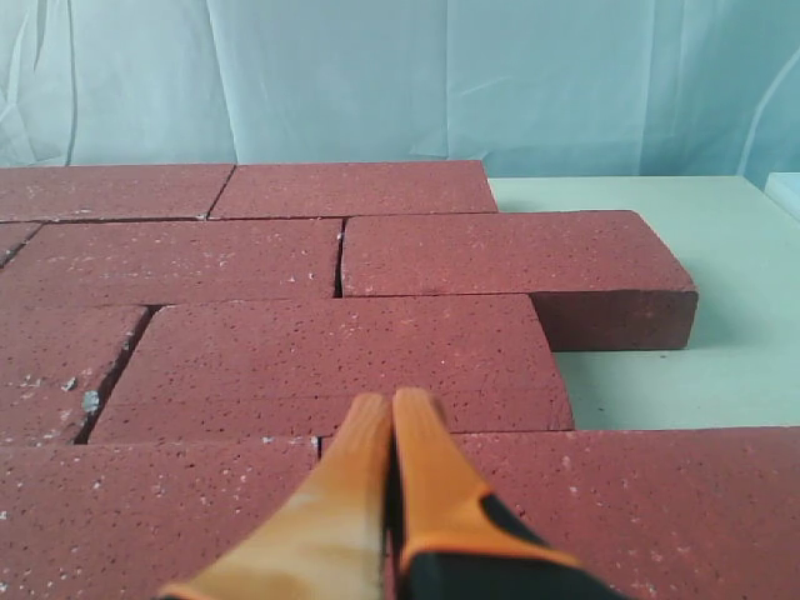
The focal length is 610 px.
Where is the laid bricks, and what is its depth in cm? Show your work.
Location: (338, 358)
Edge pixels: (126, 373), (554, 361)
Size in pixels = sqrt((554 - 126)^2 + (373 - 361)^2) = 428 px
Actual size: about 23.7 cm
Distance from the camera = focal length * actual size / size in pixels = 610 * 23.7 / 428 = 33.8 cm
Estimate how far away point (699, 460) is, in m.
0.284
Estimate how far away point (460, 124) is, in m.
0.686
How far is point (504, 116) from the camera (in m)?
0.681
